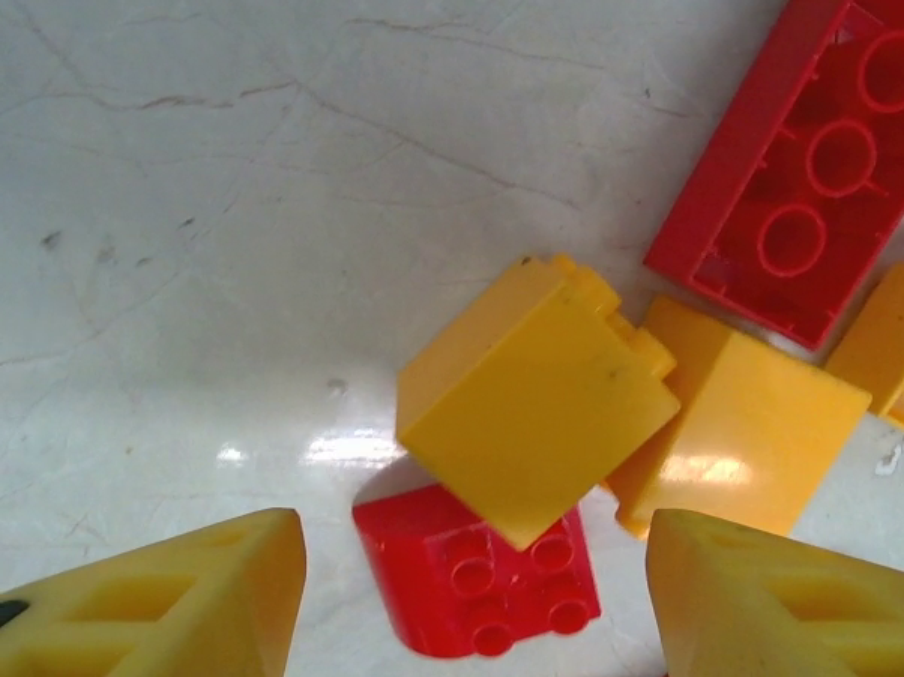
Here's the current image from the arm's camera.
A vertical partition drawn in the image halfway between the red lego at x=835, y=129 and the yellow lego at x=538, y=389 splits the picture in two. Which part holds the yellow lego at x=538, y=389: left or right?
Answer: left
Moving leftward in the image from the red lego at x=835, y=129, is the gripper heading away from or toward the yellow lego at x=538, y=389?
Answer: toward
